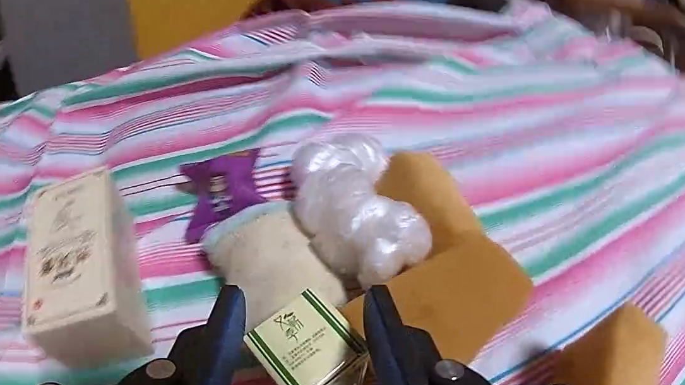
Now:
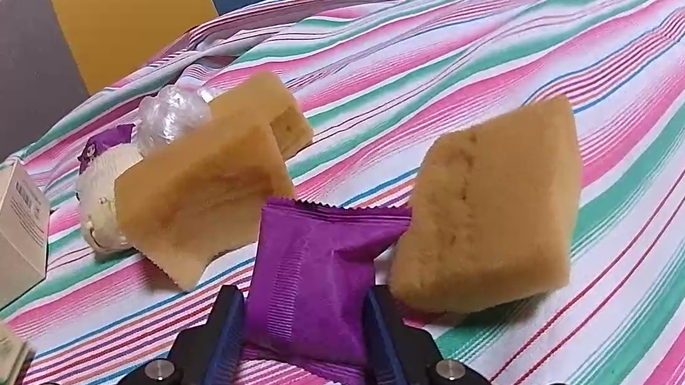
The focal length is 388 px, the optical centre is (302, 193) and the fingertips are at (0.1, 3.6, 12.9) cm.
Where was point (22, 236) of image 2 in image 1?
[130, 304]
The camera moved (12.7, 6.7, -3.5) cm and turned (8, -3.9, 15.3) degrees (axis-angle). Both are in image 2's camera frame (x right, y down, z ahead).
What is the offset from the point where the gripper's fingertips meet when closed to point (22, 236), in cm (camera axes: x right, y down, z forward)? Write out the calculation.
Match in image 1: (130, 304)
Lens distortion: too large to triangulate
Depth by eye: about 19.9 cm
Right of the camera: about -17.8 cm
Down from the camera: about 2.7 cm
From the fingertips = (right, down, depth) - fingertips = (-17.8, 2.7, 19.9) - (0.1, 3.6, 12.9) = (-17.9, -0.9, 7.0) cm
Between the fingers? no
